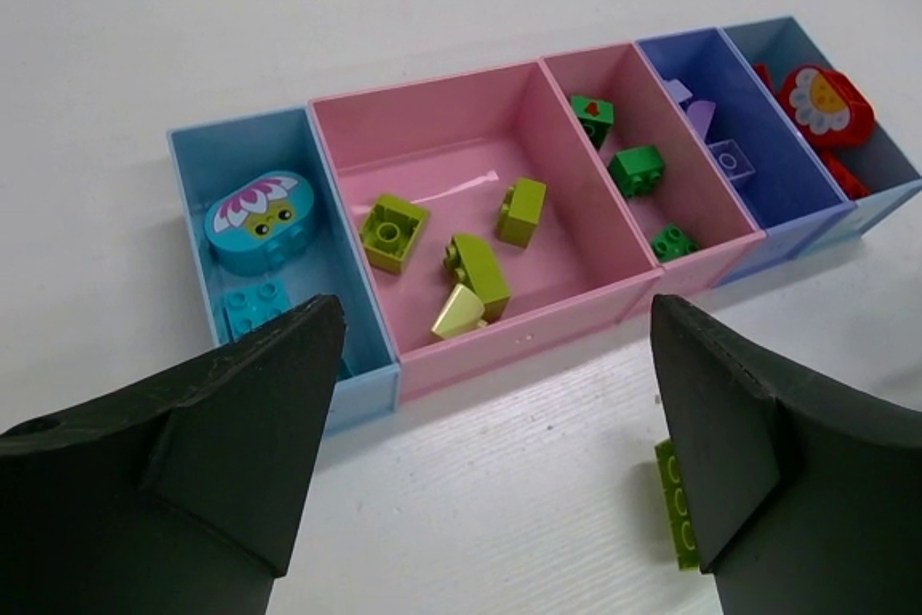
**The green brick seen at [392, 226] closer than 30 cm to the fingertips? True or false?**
true

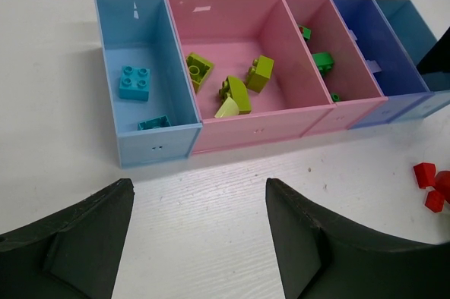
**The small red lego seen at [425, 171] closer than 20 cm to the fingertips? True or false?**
false

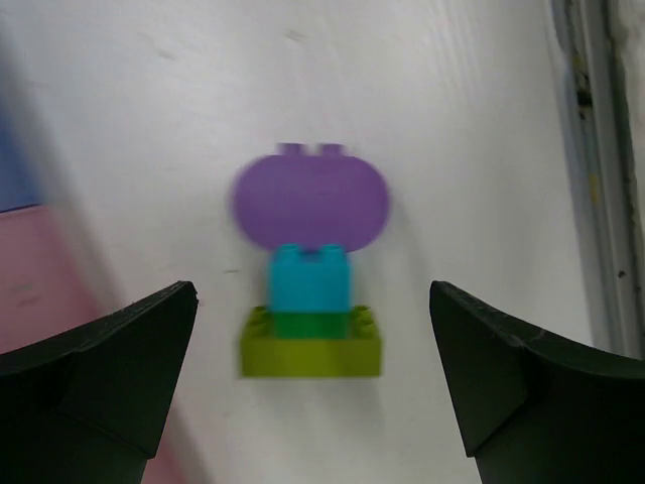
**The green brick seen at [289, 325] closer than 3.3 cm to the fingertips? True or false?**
true

